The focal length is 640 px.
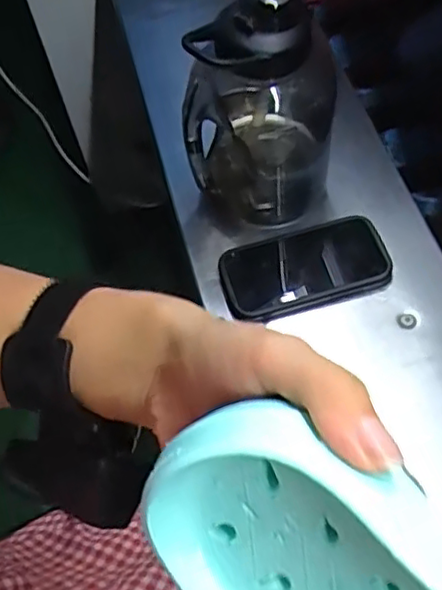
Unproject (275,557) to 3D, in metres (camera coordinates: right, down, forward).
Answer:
(0.017, 0.081, 0.197)

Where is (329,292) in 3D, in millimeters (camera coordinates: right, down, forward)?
(101, -2, 591)

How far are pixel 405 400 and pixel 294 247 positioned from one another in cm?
17.8

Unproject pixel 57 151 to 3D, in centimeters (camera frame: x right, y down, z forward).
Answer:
(-37.4, -32.9, 149.0)

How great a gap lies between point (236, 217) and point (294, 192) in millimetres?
61

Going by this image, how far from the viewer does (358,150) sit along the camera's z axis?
66.1cm

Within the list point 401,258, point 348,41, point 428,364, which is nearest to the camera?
point 428,364

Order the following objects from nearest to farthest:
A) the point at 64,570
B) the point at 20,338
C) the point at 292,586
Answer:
the point at 292,586
the point at 20,338
the point at 64,570

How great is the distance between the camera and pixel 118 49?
1126 mm

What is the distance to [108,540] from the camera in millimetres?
505

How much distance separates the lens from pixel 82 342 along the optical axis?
26.4 centimetres

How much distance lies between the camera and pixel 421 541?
17.3cm

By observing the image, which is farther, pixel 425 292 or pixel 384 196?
pixel 384 196

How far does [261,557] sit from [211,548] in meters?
0.017

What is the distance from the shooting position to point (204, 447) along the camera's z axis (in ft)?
0.591

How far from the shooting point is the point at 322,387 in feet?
0.606

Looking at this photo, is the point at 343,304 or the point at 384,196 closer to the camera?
the point at 343,304

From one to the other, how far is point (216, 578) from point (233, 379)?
6.3 cm

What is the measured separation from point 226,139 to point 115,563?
413 mm

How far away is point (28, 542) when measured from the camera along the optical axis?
0.513 m

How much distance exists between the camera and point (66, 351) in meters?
0.265

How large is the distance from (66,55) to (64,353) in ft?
3.615
